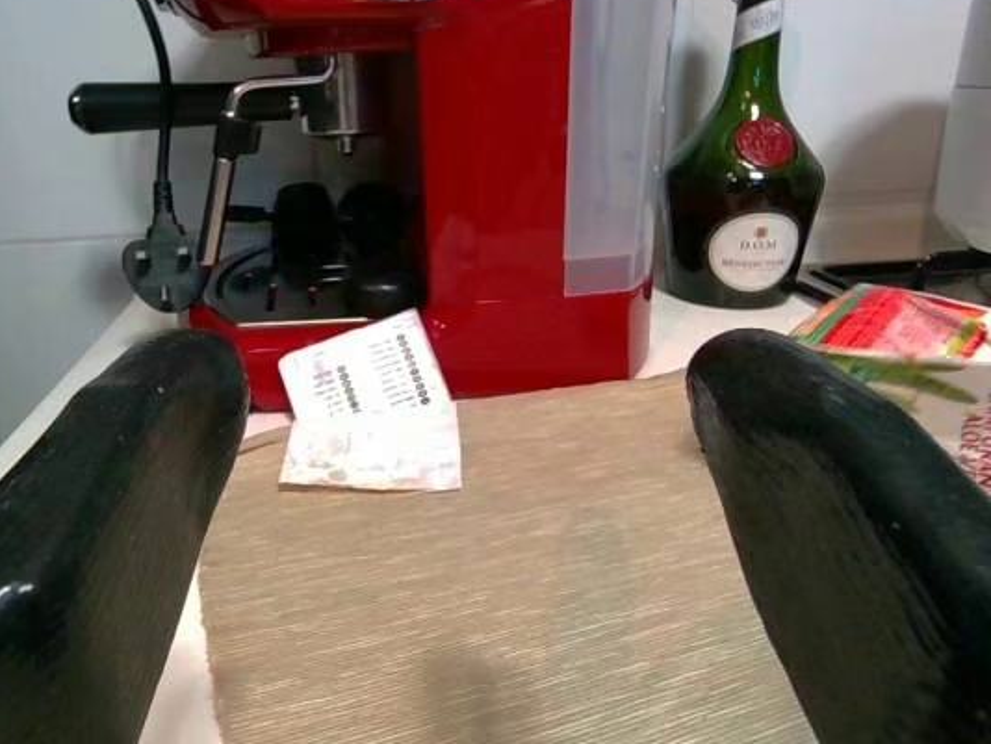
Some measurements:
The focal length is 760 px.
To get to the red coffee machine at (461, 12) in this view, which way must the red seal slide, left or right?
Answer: left
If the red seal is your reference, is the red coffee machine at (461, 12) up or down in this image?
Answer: up
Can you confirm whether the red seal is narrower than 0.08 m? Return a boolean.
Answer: true
